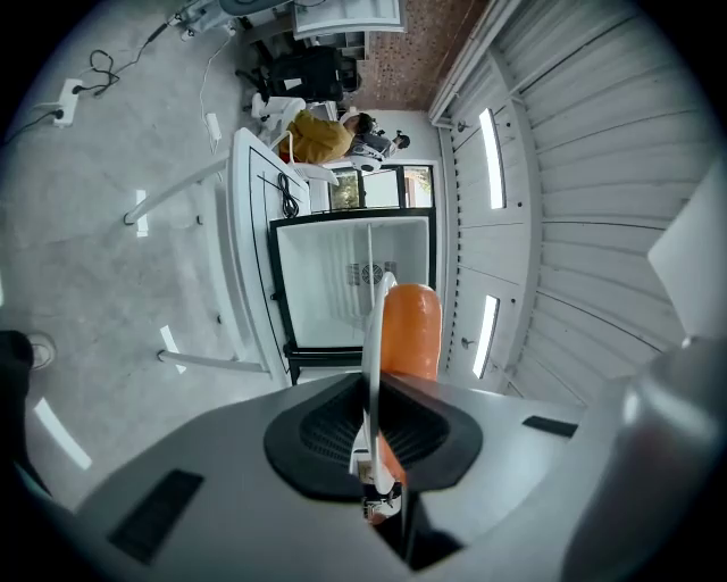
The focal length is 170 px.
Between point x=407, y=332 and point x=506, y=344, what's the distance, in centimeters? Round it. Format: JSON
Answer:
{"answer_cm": 267}
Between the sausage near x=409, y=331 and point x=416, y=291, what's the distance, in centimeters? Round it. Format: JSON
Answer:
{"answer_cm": 3}
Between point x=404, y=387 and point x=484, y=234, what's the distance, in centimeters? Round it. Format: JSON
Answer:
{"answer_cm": 297}
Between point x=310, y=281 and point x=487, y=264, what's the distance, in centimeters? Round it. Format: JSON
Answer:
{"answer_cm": 266}
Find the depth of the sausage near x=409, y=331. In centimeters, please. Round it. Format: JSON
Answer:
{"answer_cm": 11}
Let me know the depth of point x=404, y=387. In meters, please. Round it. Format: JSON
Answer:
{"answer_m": 0.08}
